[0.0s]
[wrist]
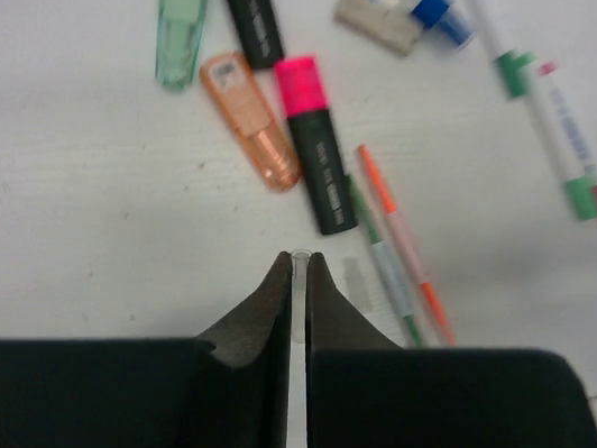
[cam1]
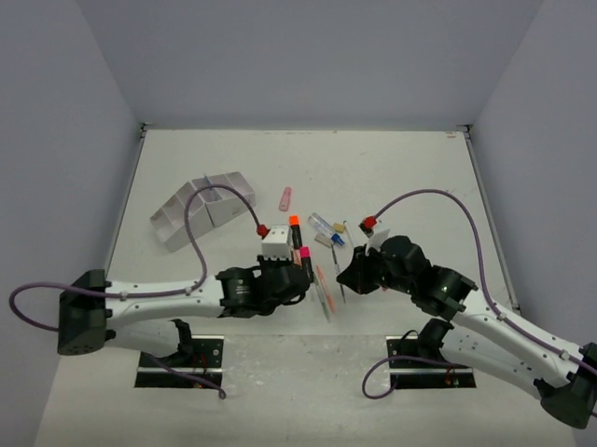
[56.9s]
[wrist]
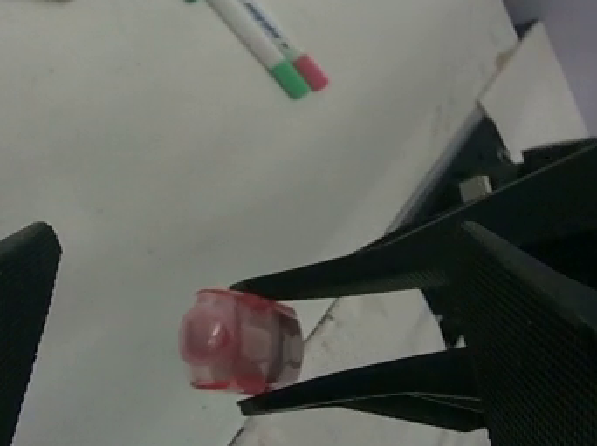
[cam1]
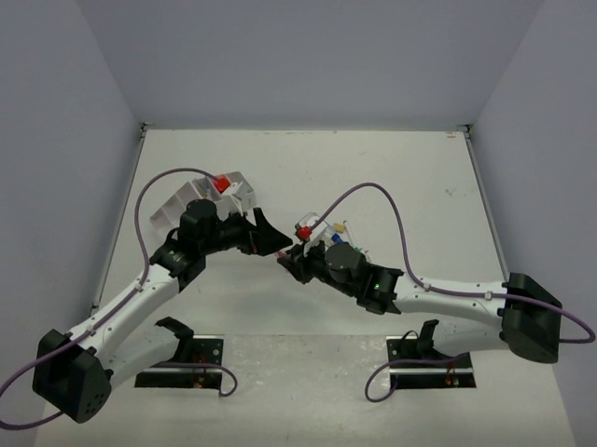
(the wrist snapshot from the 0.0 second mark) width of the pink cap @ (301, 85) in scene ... 1.0 inches
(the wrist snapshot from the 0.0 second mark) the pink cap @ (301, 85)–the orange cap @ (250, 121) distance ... 1.5 inches
